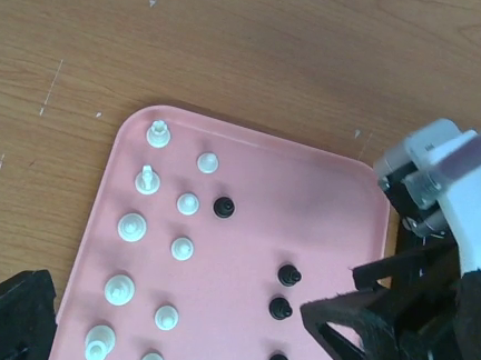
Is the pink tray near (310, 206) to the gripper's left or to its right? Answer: Right
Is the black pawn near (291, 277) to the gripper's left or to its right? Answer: Right
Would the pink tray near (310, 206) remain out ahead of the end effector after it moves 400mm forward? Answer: No
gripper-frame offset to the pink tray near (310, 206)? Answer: Right by 43mm / down by 121mm / forward by 221mm
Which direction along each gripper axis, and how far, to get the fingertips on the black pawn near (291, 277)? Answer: Right by 26mm / down by 155mm / forward by 177mm
